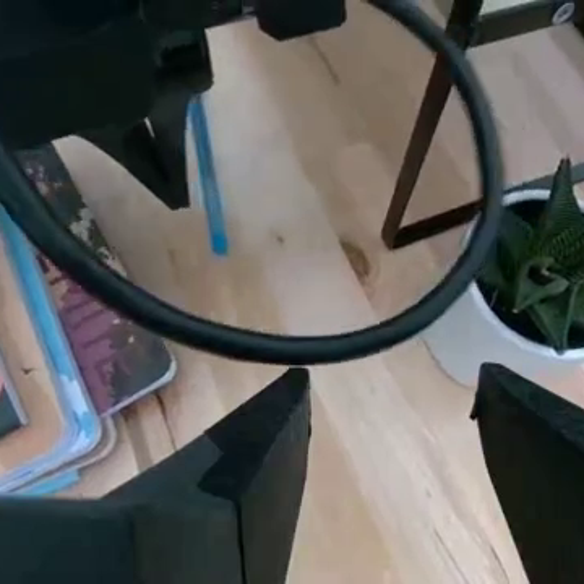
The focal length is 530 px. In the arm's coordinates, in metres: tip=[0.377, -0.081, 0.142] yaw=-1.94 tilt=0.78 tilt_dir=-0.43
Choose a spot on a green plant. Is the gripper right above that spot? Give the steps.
Green plant: at (560, 276)
Where the gripper would land: (344, 464)
Error right in the image ≈ 0.074 m
Error up in the image ≈ 0.059 m
Image right, in the arm's axes = (cos(yaw), sin(yaw)) = (cos(-1.94), sin(-1.94)) = (-0.361, -0.933)
Image up, in the arm's axes = (-sin(yaw), cos(yaw)) = (0.933, -0.361)
Move = error right · image right + error up · image up = 0.074 · (-0.361, -0.933) + 0.059 · (0.933, -0.361) = (0.028, -0.090) m
Goal = tip + move = (0.377, -0.081) + (0.028, -0.090) = (0.405, -0.171) m
Distance to move = √(0.028² + (-0.090)²) = 0.094 m
Lined up (within 0.02 m)? 0.094 ≥ 0.02, so no
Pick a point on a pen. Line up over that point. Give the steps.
Pen: at (206, 169)
Where the gripper would land: (344, 464)
Error right in the image ≈ -0.079 m
Error up in the image ≈ 0.158 m
Image right, in the arm's axes = (cos(yaw), sin(yaw)) = (cos(-1.94), sin(-1.94)) = (-0.361, -0.933)
Image up, in the arm's axes = (-sin(yaw), cos(yaw)) = (0.933, -0.361)
Move = error right · image right + error up · image up = -0.079 · (-0.361, -0.933) + 0.158 · (0.933, -0.361) = (0.176, 0.017) m
Goal = tip + move = (0.377, -0.081) + (0.176, 0.017) = (0.553, -0.064) m
Distance to move = √(0.176² + 0.017²) = 0.177 m
Lined up already (within 0.02 m)? 0.177 ≥ 0.02, so no
